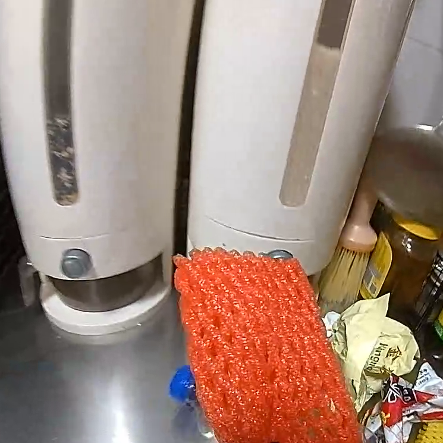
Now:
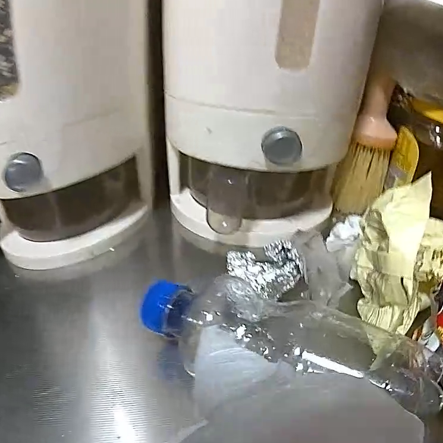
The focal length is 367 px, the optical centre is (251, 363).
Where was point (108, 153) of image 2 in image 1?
[143, 253]
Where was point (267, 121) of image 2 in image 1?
[270, 243]
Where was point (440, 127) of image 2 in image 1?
[412, 237]
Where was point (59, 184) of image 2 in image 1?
[103, 275]
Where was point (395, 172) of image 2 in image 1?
[372, 270]
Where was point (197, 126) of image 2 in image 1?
[214, 240]
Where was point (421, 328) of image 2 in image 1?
[372, 409]
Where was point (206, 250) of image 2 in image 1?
hidden
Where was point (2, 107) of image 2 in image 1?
[62, 211]
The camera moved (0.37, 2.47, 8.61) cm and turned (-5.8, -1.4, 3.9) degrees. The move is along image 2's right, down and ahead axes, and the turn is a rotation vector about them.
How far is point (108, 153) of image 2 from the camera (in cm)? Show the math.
Match in image 1: (143, 253)
Lens distortion: too large to triangulate
Estimated depth: about 21.5 cm
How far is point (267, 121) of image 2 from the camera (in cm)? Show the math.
Match in image 1: (270, 243)
Lens distortion: too large to triangulate
Estimated depth: about 19.7 cm
